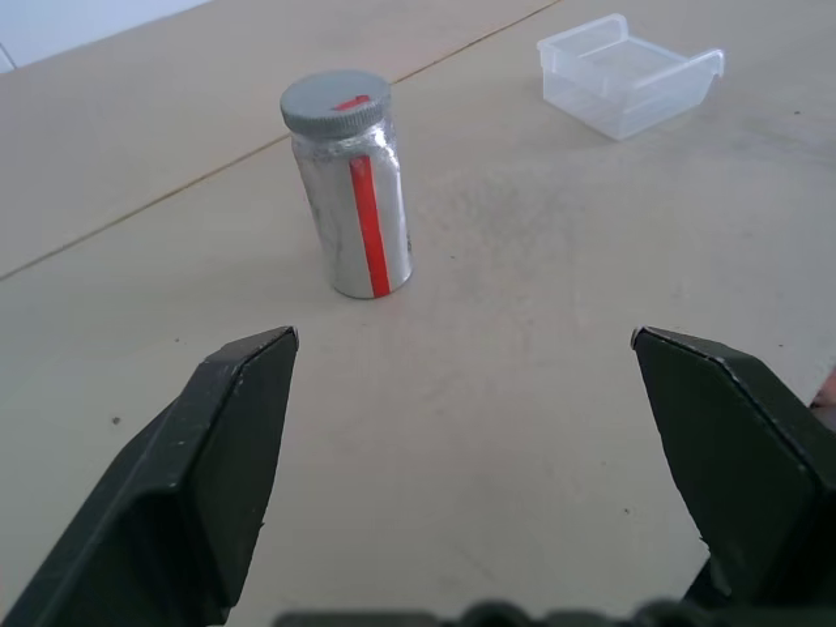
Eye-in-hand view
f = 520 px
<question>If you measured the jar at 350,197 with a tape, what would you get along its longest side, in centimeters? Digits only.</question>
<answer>10.6</answer>
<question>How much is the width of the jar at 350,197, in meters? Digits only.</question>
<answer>0.043</answer>
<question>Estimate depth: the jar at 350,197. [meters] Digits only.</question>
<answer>0.229</answer>
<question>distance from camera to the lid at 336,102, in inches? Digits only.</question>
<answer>8.4</answer>
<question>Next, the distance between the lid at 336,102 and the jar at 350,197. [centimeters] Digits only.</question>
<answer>4.0</answer>
